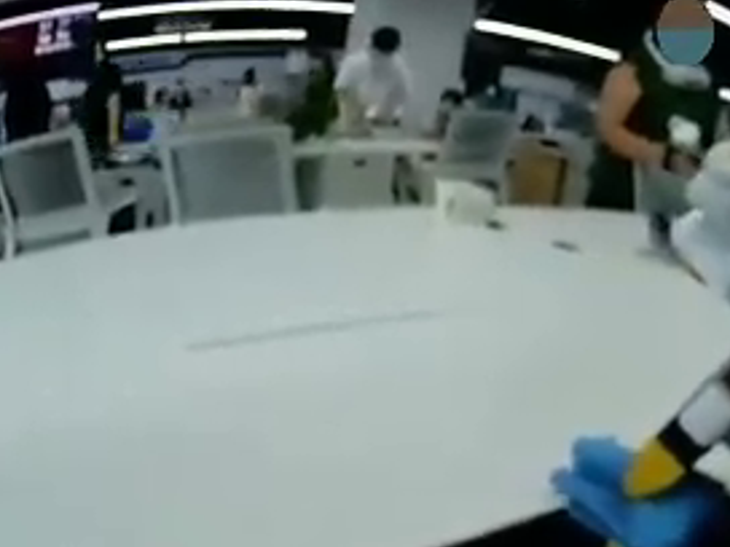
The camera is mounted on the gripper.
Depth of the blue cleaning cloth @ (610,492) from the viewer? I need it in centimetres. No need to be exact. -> 28 centimetres
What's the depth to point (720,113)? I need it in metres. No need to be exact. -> 1.31 metres
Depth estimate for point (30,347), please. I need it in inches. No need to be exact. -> 21 inches
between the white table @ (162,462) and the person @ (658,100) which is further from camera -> the person
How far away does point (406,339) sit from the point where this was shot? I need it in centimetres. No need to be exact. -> 54 centimetres
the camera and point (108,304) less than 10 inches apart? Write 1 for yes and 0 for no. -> 0
